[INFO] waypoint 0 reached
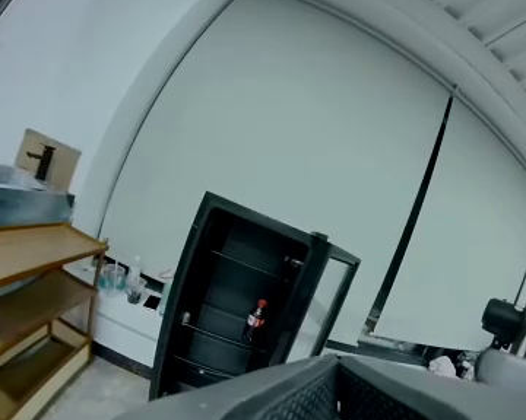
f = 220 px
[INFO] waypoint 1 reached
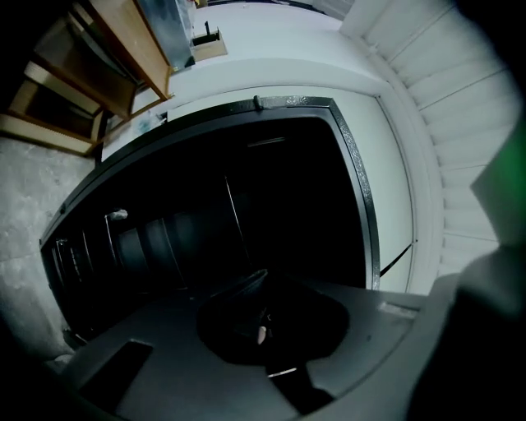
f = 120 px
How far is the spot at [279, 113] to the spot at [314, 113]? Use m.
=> 0.05 meters
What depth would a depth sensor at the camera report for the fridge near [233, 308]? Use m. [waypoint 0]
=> 0.93 meters
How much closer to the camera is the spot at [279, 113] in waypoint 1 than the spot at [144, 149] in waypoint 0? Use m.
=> 1.17 meters
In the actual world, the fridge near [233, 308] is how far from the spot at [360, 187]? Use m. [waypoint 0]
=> 0.96 meters
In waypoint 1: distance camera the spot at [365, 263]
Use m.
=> 0.13 meters
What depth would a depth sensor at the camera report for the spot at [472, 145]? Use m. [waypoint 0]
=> 1.23 meters
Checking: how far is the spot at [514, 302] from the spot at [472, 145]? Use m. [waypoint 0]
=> 1.68 meters
